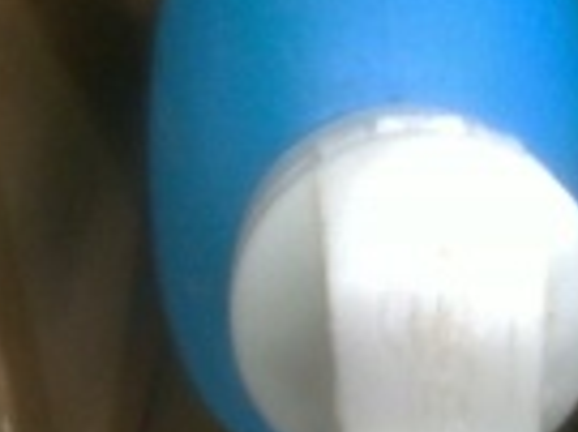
1. distance camera the surface at 468,228
Approximately 7.2 cm.
2. What distance separates the surface at 451,365 from the camera?
Approximately 7.1 cm.
3. the depth at the white cap located at 430,318?
Approximately 7.0 cm.
4. how far behind the surface at 464,301, depth-wise, is the blue bottle located at 374,19?
Approximately 2.1 cm.
5. Range to the surface at 460,237?
Approximately 7.1 cm.
6. Would you say the surface at 533,6 sits under 17 cm away from the camera? Answer yes or no.
Yes.
7. Looking at this photo, what's the depth of the surface at 181,143?
Approximately 9.9 cm.
8. Work out how far the surface at 271,181 is from the camera's viewpoint.
Approximately 8.2 cm.
